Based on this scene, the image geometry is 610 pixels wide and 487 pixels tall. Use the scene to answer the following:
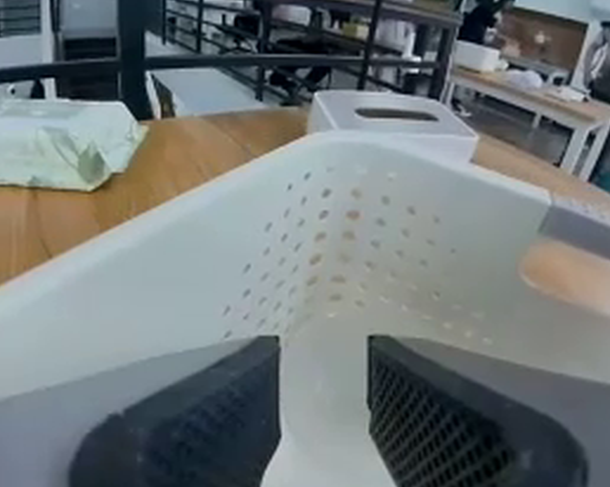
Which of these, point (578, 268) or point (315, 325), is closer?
point (315, 325)

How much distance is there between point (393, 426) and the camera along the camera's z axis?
107 mm

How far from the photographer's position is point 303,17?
2.253 m

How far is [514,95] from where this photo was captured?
1.345m

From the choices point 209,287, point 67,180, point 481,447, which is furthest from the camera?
point 67,180

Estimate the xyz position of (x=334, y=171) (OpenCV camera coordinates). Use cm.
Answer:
(1.2, -2.8, 13.9)

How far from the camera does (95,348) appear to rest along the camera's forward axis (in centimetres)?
7.7

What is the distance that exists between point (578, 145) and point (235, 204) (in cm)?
163.2

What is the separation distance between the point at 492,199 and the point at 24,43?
548.8 cm

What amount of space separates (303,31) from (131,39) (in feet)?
6.209

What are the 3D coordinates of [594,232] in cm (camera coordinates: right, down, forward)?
(10.4, 0.1, 10.7)

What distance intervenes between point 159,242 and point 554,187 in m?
0.580

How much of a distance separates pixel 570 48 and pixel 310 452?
16.626 ft

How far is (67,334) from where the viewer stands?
70mm

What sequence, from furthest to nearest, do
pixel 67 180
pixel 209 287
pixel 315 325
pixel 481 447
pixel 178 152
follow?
pixel 178 152
pixel 67 180
pixel 315 325
pixel 209 287
pixel 481 447

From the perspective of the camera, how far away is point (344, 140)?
0.134 metres

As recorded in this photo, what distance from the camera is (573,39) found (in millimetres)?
3177

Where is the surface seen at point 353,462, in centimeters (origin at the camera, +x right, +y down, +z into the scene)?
(2.3, 11.0, 17.1)

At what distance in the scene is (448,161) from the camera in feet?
0.417

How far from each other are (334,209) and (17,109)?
361mm

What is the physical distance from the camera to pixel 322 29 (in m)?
2.080

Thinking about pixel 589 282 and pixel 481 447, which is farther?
pixel 589 282

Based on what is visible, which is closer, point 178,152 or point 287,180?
point 287,180
